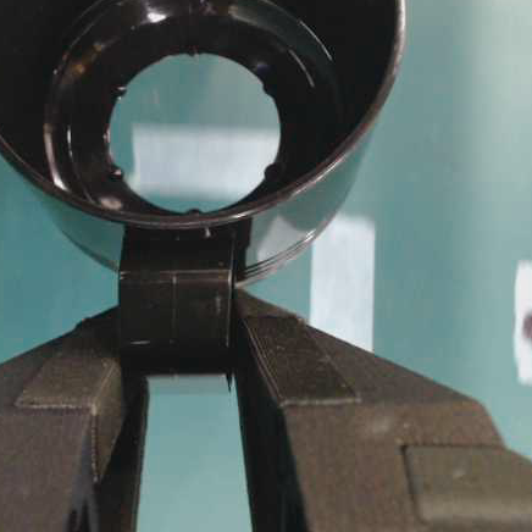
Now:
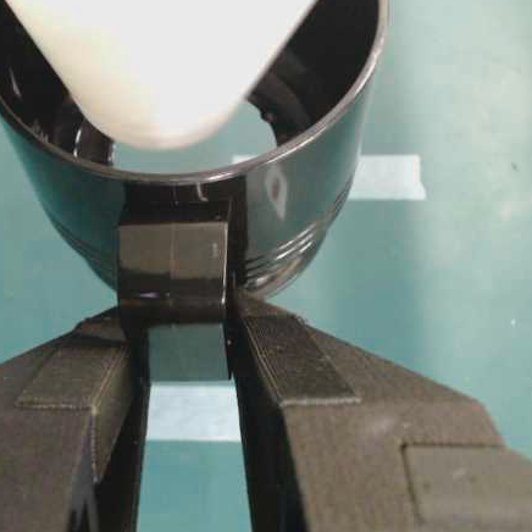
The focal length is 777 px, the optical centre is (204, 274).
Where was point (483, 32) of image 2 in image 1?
out of view
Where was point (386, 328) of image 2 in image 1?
[427, 86]
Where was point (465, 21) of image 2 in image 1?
out of view
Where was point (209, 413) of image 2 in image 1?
[225, 172]
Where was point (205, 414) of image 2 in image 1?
[221, 173]
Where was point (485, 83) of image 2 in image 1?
out of view
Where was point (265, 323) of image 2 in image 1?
on the gripper
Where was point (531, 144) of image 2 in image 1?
out of view
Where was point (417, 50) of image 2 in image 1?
out of view
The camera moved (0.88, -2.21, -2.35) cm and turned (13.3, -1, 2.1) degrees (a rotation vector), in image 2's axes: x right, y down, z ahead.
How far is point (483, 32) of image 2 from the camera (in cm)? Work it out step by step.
Same point in image 1: out of view, so can't triangulate
Depth by eye ~ 30.2 cm
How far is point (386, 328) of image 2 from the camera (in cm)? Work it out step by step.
Same point in image 1: (427, 86)
Lens distortion: small
Without the rotation = (427, 86) rotated by (-13.3, 1, -2.1) degrees = (431, 261)
Shift in y = 261 - 328 = -67 px
Pixels from centre = 261 - 274 = -13 px
Depth = (focal length * move down - pixels from centre * move ahead) / shift = (777 * (-2.21) - (-13) * (-2.35)) / (-67) = (-1717.17 - 30.55) / (-67) = -1747.72 / (-67) = 26.1 cm
